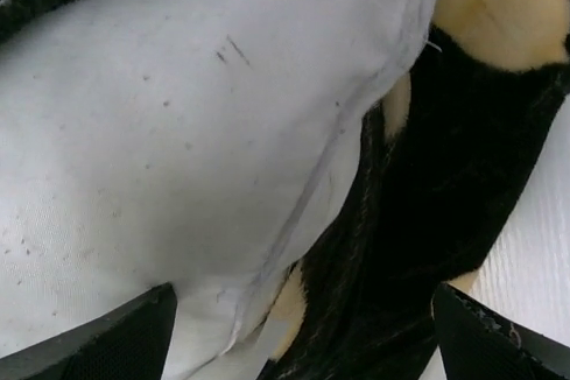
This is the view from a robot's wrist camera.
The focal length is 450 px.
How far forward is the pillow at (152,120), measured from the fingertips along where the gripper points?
0.020 meters
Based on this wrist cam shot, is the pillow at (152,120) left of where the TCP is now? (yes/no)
yes
